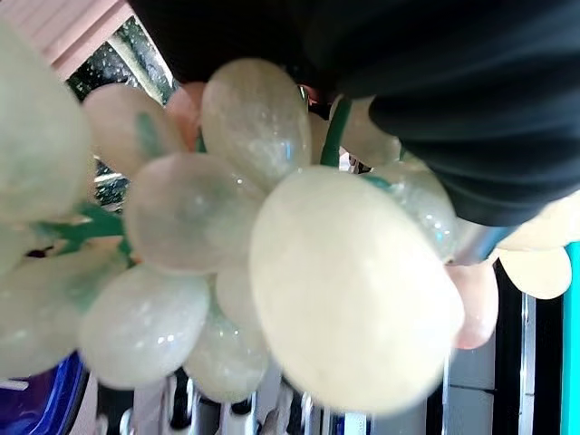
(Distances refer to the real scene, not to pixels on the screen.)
* **direct distance the spot at [437, 198]–the spot at [178, 80]:** 7.0 cm.
* **nearest to cam (the spot at [299, 195]|the spot at [465, 337]):** The spot at [299, 195].
* **the spot at [130, 108] depth (from camera):** 6.2 cm.
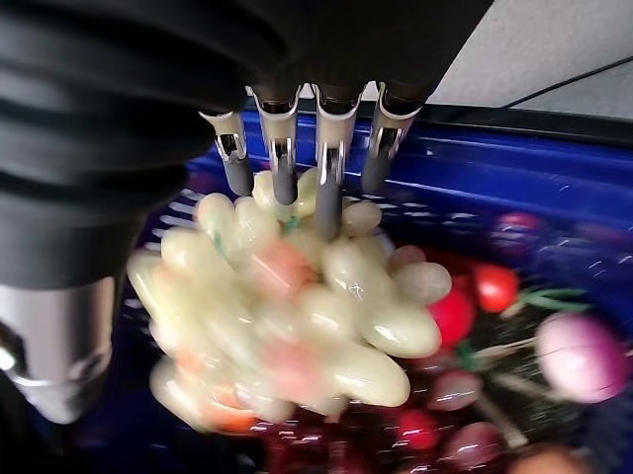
* **direct distance the spot at [420, 142]–the spot at [41, 313]:** 16.6 cm.
* **nearest to cam (the spot at [41, 313]|the spot at [482, 237]):** The spot at [41, 313].
* **the spot at [393, 149] depth (from camera):** 12.6 cm.
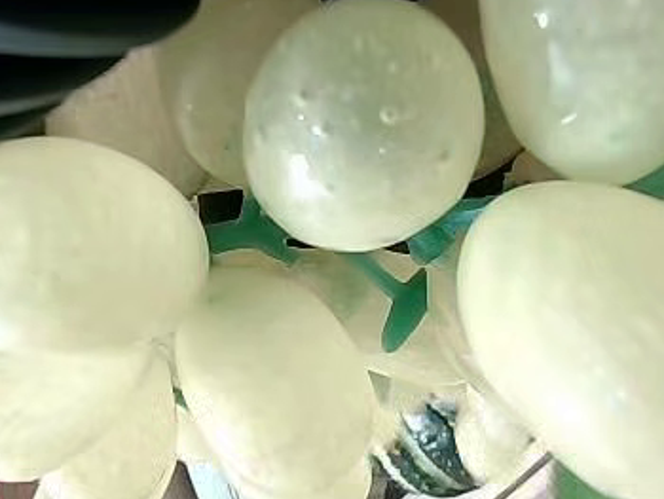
* **direct distance the spot at [331, 179]–the spot at [579, 124]:** 2.6 cm.
* **the spot at [18, 463] depth (from camera):** 8.2 cm.
